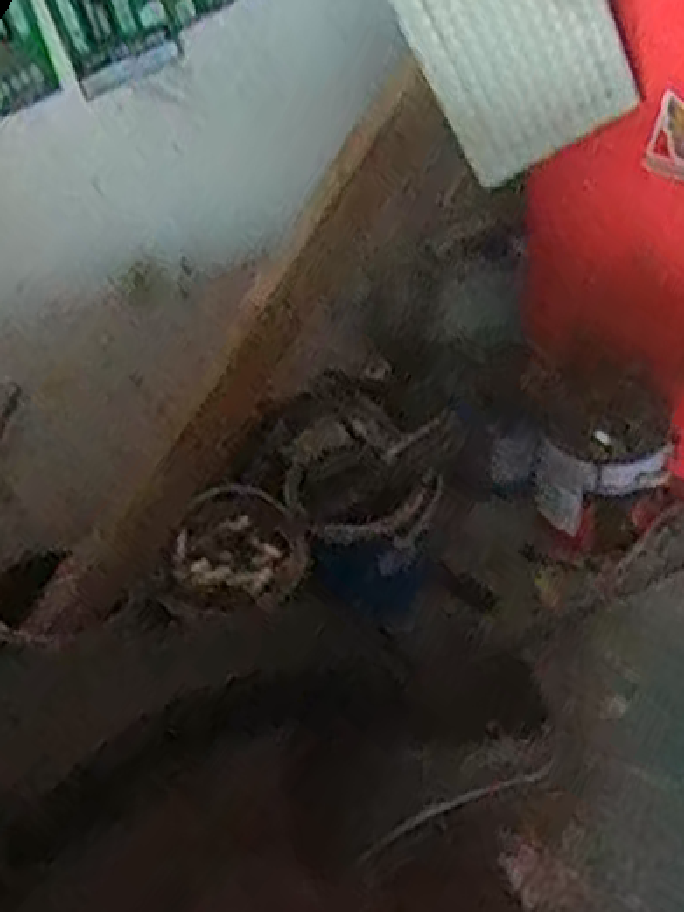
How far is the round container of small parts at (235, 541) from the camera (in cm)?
117.9
